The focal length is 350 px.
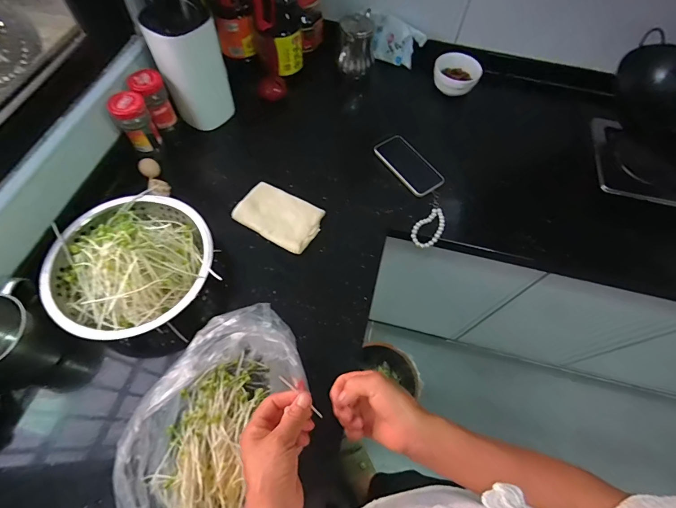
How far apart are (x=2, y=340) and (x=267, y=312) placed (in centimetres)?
44.2

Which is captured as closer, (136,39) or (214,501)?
(214,501)

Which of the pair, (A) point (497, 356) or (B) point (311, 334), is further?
(A) point (497, 356)

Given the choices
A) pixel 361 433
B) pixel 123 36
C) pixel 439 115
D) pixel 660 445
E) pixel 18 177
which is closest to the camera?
pixel 361 433

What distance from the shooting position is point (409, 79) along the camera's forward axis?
101.6 centimetres

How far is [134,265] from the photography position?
55.6cm

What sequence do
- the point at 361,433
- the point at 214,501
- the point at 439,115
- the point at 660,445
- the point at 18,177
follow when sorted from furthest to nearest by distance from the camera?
the point at 660,445
the point at 439,115
the point at 18,177
the point at 214,501
the point at 361,433

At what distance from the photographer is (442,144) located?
1.118 metres

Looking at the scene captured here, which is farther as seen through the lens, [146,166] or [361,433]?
[146,166]

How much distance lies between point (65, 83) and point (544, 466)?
3.032ft

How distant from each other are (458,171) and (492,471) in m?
0.937

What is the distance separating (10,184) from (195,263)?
30.7 cm

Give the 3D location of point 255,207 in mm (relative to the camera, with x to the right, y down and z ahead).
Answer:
(-171, -96, 727)

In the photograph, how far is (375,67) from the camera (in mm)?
1003

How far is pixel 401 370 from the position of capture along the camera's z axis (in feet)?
4.068

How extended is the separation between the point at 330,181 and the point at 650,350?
1.165 metres

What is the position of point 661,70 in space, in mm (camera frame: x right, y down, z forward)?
(729, -413, 787)

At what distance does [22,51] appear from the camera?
2.211 feet

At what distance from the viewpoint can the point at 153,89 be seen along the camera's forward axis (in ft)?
2.376

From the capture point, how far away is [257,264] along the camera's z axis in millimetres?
679

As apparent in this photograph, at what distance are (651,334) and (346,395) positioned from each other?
1123mm

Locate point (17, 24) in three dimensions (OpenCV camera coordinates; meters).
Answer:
(-0.619, -0.444, 0.676)

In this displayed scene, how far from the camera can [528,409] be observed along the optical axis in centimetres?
149.1
